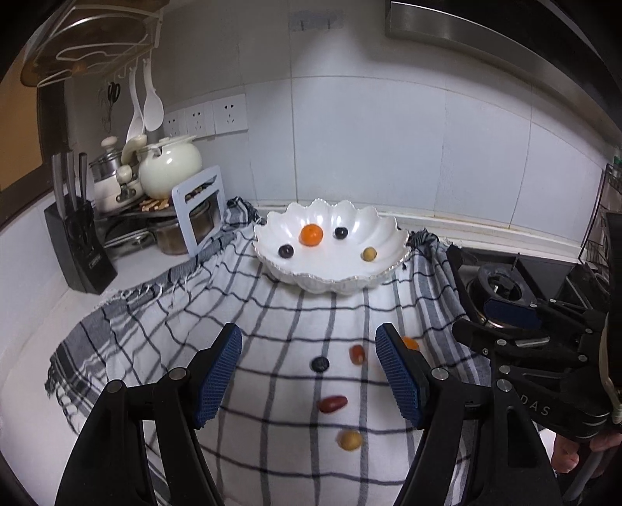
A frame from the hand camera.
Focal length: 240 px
- distance from camera to point (177, 118)? Tell me briefly.
- Estimated at 0.462 meters.
- Based on this photo, what's the distance between point (489, 134) and point (380, 311)? Tell me briefly.
- approx 0.477 meters
- From the camera's point of view, is point (393, 229) or point (336, 460) farther away? Tell me briefly.
- point (393, 229)
